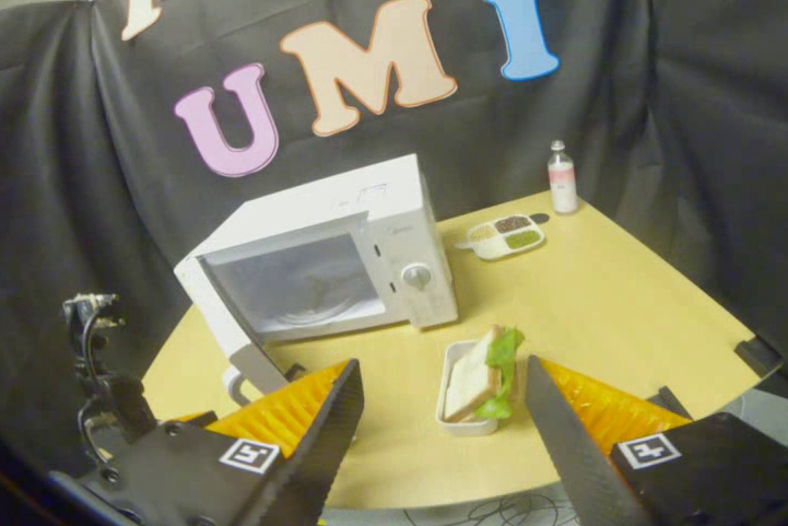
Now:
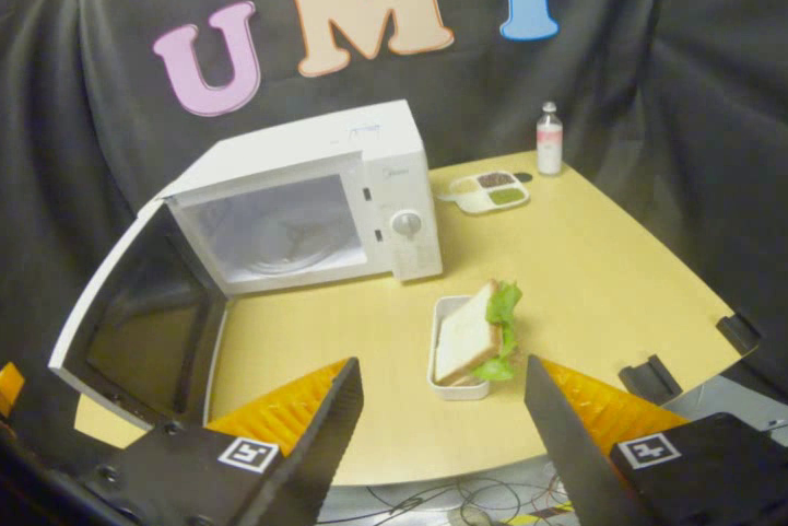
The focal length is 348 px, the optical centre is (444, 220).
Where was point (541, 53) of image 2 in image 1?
[545, 89]
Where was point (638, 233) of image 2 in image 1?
[655, 264]
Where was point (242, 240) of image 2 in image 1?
[270, 293]
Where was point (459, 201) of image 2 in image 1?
[476, 248]
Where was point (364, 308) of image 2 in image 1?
[385, 354]
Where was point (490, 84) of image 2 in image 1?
[498, 127]
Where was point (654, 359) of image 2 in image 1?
[665, 390]
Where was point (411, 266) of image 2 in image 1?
[426, 314]
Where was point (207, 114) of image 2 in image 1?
[232, 175]
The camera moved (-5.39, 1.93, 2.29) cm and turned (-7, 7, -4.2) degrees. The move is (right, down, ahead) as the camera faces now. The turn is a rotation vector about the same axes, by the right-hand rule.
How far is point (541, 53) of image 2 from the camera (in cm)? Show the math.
In image 1: (545, 89)
Lens distortion: too large to triangulate
Estimated depth ≈ 76.0 cm
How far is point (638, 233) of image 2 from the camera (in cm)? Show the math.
In image 1: (655, 264)
Lens distortion: too large to triangulate
Estimated depth ≈ 60.0 cm
